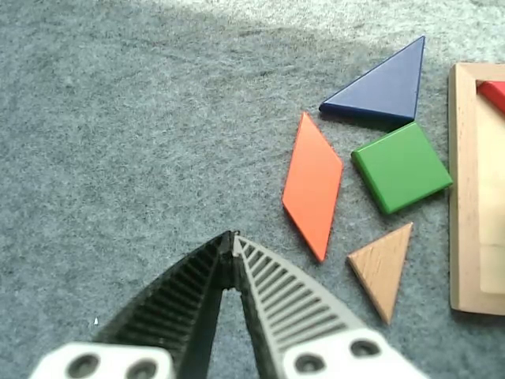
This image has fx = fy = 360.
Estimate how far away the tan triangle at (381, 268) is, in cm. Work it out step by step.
Physical span: about 2.3 cm
Edges: (350, 262), (401, 273)
Span in the image = sqrt((401 - 350)^2 + (273 - 262)^2) = 52 px
Depth = focal length * physical span / span in the image = 360 * 2.3 / 52 = 15.9 cm
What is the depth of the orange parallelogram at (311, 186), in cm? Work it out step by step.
Physical span: about 2.5 cm
Edges: (286, 181), (338, 192)
Span in the image = sqrt((338 - 286)^2 + (192 - 181)^2) = 53 px
Depth = focal length * physical span / span in the image = 360 * 2.5 / 53 = 17.0 cm
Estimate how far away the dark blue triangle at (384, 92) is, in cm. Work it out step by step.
Physical span: about 3.2 cm
Edges: (370, 70), (405, 123)
Span in the image = sqrt((405 - 370)^2 + (123 - 70)^2) = 64 px
Depth = focal length * physical span / span in the image = 360 * 3.2 / 64 = 18.0 cm
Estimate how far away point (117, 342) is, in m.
0.079
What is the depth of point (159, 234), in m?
0.184
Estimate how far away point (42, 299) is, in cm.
18.2
